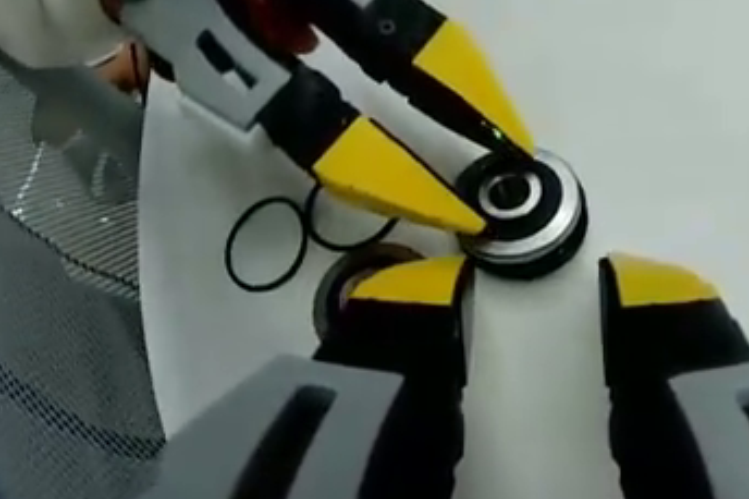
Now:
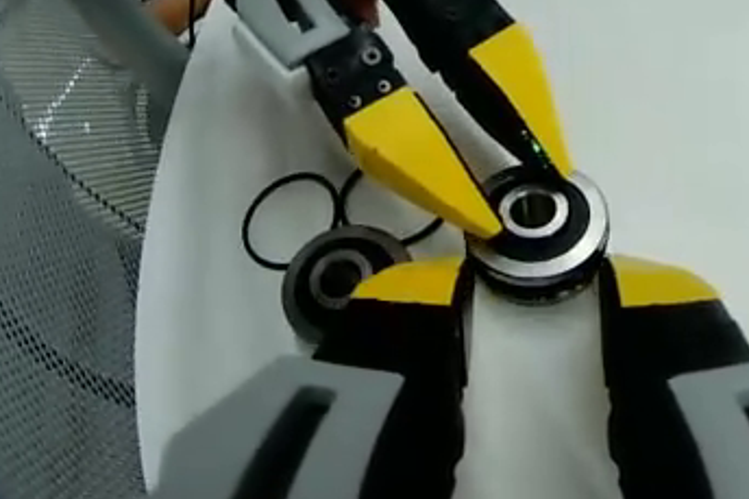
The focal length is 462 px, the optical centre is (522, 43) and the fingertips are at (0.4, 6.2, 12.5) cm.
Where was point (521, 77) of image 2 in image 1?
[468, 74]
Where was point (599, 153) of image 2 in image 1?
[561, 133]
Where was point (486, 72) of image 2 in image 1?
[434, 77]
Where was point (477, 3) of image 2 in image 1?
[407, 9]
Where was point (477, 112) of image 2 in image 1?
[434, 111]
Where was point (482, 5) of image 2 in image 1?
[411, 10]
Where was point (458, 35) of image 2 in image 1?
[397, 47]
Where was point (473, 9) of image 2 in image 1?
[404, 17]
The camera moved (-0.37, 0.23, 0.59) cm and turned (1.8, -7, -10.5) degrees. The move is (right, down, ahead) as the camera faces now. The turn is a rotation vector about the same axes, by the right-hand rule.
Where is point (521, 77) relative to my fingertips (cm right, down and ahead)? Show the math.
Match in image 1: (468, 74)
Lens distortion: small
Corrected for the turn = (468, 74) rotated by (-1.8, 7, 10.5) degrees = (518, 83)
Shift in y = 83 - 77 = 6 px, too small to triangulate
Estimated depth ≈ 13.5 cm
Right of the camera = (x - centre x) · depth / focal length = (521 - 522) · 13.5 / 462 = 0.0 cm
Down from the camera = (y - centre y) · depth / focal length = (77 - 43) · 13.5 / 462 = 1.0 cm
Offset = (right, down, depth) - fingertips = (0.0, 1.0, 13.5) - (0.4, 6.2, 12.5) = (-0.4, -5.2, 1.0) cm
Between the fingers? no
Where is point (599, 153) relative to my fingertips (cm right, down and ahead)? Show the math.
Match in image 1: (561, 133)
Lens distortion: too large to triangulate
Estimated depth ≈ 16.4 cm
Right of the camera = (x - centre x) · depth / focal length = (599 - 522) · 16.4 / 462 = 2.7 cm
Down from the camera = (y - centre y) · depth / focal length = (153 - 43) · 16.4 / 462 = 3.9 cm
Offset = (right, down, depth) - fingertips = (2.7, 3.9, 16.4) - (0.4, 6.2, 12.5) = (2.3, -2.3, 3.9) cm
Between the fingers? no
